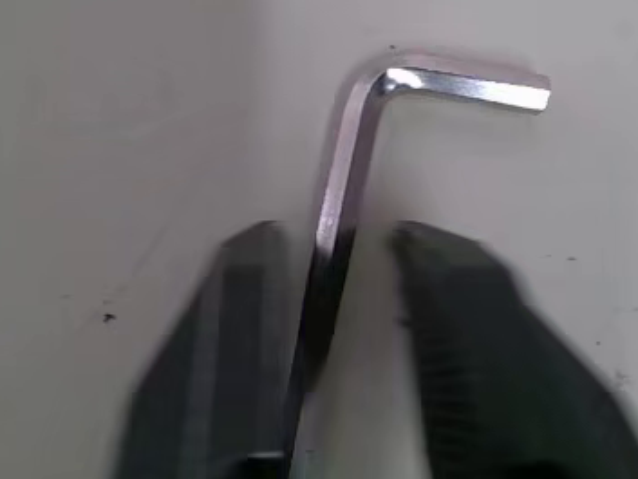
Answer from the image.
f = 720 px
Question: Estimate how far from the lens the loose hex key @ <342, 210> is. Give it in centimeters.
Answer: Roughly 10.1 cm.

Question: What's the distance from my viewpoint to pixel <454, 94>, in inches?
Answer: Roughly 4.1 in.

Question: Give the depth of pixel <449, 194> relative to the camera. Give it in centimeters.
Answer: Roughly 10.4 cm.

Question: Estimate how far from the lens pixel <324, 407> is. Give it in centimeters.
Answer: Roughly 9.8 cm.

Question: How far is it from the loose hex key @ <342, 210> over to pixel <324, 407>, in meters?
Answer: Roughly 0.027 m.

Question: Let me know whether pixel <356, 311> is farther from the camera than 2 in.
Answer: Yes.

